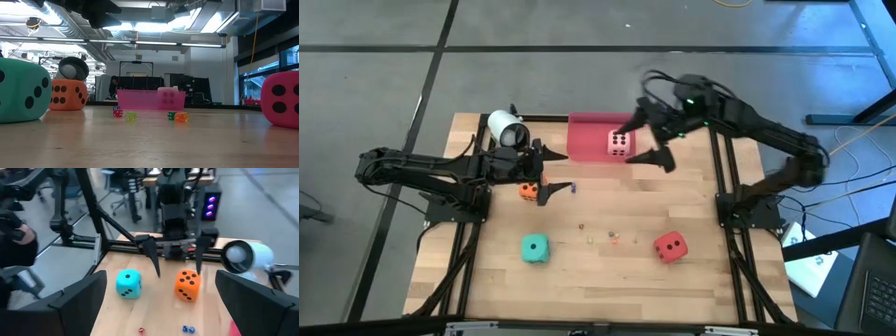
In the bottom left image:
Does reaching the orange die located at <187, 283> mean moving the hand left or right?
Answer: right
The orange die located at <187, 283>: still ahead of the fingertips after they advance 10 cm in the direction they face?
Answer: yes
